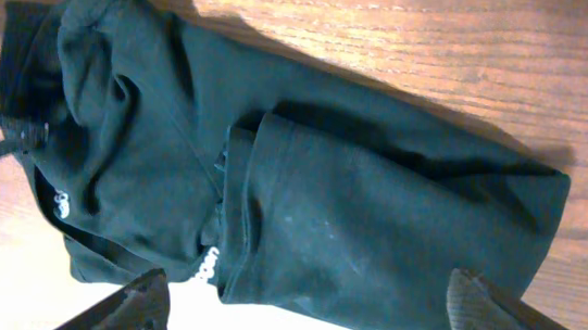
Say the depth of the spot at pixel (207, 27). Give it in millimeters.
around 248 mm

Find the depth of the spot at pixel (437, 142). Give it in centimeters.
around 20.7 cm

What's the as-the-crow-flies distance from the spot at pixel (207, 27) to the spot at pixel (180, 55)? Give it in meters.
around 0.030 m

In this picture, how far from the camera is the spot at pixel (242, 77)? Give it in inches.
around 9.1 in

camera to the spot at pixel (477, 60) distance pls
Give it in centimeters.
around 20.6 cm

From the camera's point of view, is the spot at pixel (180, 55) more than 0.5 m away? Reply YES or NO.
NO

